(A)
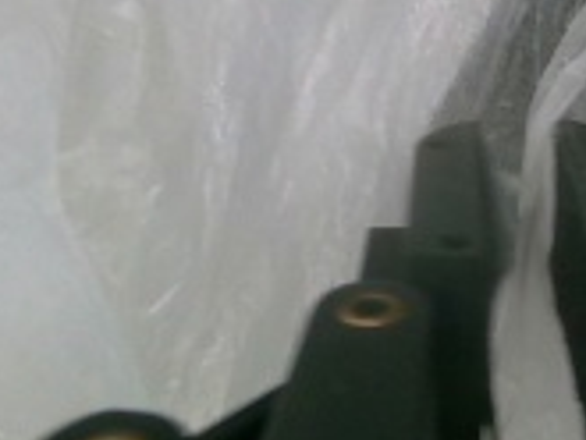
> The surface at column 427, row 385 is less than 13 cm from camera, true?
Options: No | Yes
Yes
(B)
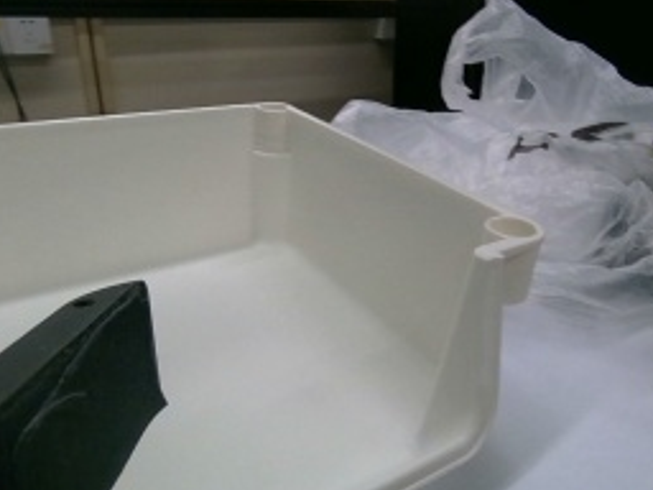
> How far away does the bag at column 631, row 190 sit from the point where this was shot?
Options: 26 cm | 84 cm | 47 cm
26 cm
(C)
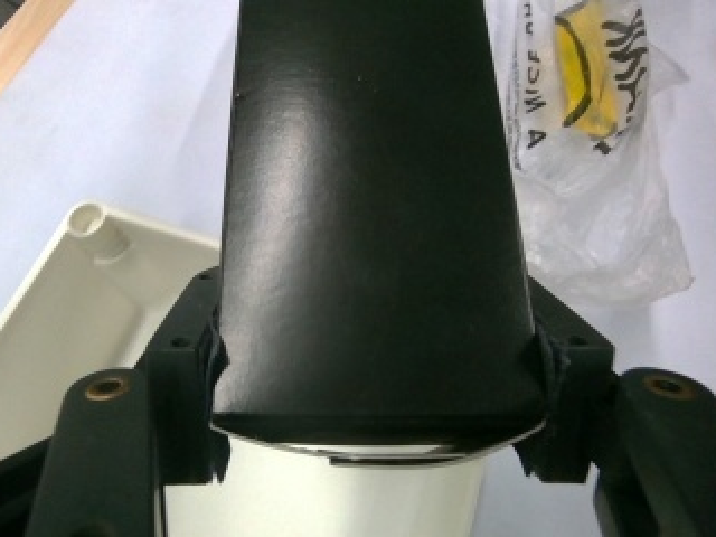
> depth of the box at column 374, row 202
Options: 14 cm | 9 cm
9 cm
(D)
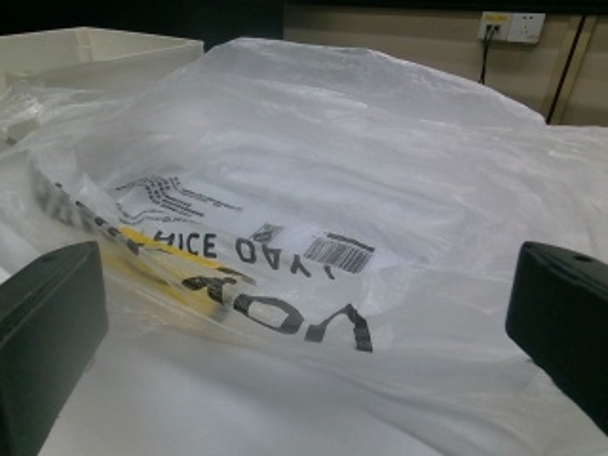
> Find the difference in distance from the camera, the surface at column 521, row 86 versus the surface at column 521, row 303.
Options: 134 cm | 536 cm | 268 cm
134 cm
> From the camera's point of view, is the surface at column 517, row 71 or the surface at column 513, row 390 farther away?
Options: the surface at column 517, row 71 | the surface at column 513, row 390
the surface at column 517, row 71
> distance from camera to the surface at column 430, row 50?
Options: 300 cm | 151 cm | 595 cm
151 cm
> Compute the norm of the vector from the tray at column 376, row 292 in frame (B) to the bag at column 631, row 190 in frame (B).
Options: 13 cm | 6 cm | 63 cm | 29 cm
13 cm
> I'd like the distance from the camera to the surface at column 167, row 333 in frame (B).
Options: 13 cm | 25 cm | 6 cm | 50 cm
25 cm
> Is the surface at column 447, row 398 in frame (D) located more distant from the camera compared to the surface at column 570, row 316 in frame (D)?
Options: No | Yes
Yes
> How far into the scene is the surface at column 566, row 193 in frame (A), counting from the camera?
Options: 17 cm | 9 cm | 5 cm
9 cm
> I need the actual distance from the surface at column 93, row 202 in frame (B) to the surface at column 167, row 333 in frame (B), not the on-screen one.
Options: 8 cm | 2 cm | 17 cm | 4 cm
8 cm
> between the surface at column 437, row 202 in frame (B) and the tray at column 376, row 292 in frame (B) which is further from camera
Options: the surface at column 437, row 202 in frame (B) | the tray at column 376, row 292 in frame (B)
the tray at column 376, row 292 in frame (B)
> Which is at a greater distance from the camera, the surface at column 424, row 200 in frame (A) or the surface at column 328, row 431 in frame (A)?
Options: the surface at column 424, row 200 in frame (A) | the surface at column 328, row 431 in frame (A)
the surface at column 424, row 200 in frame (A)
